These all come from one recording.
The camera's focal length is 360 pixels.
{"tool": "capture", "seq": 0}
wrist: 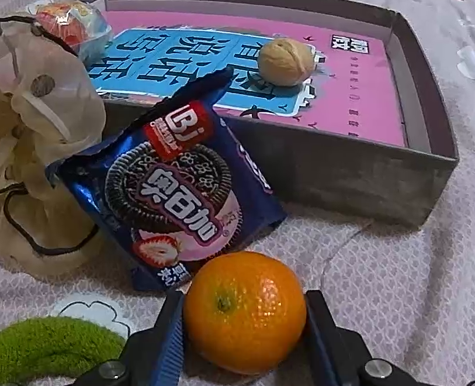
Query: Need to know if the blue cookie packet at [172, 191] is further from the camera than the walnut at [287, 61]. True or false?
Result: false
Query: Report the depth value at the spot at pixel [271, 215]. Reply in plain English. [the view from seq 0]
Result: Depth: 138 millimetres.
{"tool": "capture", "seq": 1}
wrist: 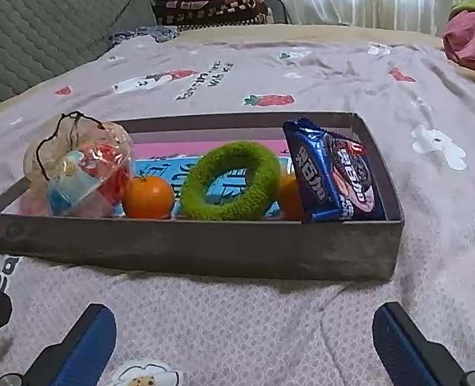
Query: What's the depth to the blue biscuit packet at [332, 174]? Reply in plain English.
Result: Maybe 186 millimetres.
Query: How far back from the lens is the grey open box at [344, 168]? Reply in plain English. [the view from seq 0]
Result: It's about 135 millimetres away.
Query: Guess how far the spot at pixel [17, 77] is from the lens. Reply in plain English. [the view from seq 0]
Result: Looks like 117 millimetres.
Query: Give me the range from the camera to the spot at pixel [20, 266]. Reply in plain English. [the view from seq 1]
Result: Close to 221 millimetres.
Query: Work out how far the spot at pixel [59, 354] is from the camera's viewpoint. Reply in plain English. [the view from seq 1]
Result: That's 79 millimetres.
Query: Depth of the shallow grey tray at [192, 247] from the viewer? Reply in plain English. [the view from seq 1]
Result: I'd estimate 202 millimetres.
